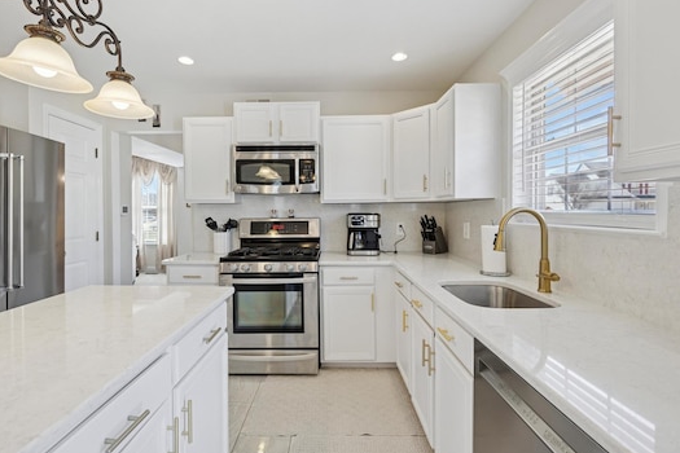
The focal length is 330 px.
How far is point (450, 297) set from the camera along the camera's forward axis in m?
1.60

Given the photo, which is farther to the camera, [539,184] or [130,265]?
[130,265]

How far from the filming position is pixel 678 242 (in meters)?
1.13

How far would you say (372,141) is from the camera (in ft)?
10.0

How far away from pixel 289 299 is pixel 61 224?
175 centimetres

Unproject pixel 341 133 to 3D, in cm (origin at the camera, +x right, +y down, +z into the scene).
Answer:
(1, -87, 305)

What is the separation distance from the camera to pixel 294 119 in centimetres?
297

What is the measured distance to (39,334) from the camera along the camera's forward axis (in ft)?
3.23

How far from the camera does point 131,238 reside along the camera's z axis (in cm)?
394

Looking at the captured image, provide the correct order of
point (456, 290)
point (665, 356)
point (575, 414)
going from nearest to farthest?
1. point (575, 414)
2. point (665, 356)
3. point (456, 290)

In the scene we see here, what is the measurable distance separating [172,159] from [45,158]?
451 centimetres

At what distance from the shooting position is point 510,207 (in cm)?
219

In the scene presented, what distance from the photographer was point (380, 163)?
10.1 ft

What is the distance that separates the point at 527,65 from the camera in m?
1.92

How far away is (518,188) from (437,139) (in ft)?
2.43

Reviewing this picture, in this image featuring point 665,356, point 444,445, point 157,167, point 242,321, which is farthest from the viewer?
point 157,167

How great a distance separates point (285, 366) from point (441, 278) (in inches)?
58.2

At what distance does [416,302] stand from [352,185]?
1.37 m

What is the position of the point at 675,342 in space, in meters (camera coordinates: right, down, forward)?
(1.01, 0.35, 1.06)

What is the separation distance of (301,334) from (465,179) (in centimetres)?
173

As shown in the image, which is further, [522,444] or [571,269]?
[571,269]

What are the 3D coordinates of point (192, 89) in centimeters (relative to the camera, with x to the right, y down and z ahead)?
(-149, -138, 322)

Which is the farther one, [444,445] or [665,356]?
[444,445]
